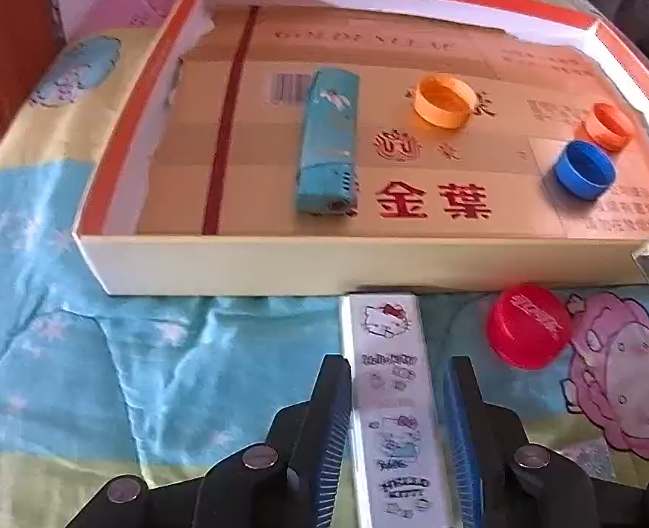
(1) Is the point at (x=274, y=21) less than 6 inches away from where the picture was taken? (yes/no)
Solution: no
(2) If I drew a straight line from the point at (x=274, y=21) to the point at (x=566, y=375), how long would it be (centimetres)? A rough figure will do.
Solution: Somewhere around 26 centimetres.
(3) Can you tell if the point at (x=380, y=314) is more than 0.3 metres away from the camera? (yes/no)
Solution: no
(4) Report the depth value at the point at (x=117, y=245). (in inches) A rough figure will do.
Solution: About 5 inches.
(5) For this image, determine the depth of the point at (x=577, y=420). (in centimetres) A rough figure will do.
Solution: Estimated at 13 centimetres.
